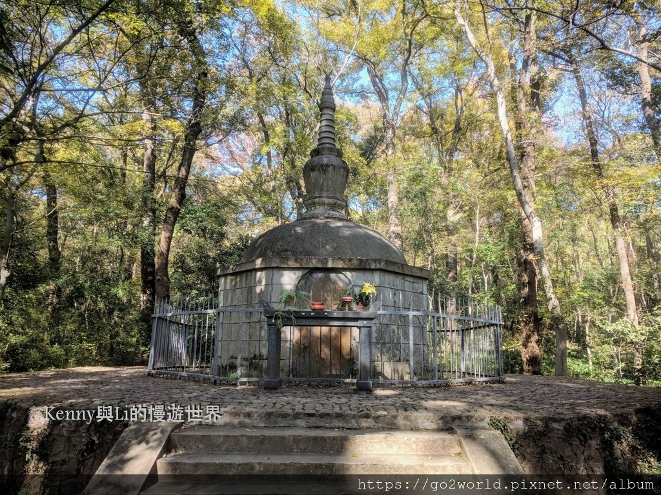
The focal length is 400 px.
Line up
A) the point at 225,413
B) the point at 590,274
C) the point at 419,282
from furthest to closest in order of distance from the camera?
the point at 590,274
the point at 419,282
the point at 225,413

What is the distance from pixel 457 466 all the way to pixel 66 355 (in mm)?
14177

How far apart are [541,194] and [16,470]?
17.5 meters

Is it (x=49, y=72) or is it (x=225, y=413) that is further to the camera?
(x=49, y=72)

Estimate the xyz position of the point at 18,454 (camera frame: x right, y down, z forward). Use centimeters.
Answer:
(-352, 234, 452)

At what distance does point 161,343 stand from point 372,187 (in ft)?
46.8

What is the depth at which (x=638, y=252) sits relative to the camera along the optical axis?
2648cm

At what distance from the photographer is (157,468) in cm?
381

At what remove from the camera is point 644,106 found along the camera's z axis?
642 inches

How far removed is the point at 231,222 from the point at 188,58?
468 inches

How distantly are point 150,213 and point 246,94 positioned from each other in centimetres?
577

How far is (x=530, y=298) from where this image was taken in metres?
12.8

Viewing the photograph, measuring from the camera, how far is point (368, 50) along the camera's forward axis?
2025 cm

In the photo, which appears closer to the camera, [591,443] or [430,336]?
[591,443]

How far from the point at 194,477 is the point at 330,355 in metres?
4.58

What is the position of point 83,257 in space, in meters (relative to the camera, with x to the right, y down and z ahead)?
(-10.28, 0.42, 16.69)

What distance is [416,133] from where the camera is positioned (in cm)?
2492

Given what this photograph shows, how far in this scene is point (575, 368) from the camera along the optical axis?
17.8m

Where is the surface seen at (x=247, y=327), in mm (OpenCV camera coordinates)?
(-1819, 1749, 8789)

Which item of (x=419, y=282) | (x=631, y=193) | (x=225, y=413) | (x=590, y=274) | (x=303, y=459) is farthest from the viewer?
(x=590, y=274)

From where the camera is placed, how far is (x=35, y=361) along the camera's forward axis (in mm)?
12250

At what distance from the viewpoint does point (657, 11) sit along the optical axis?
10500 millimetres

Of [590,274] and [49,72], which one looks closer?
[49,72]
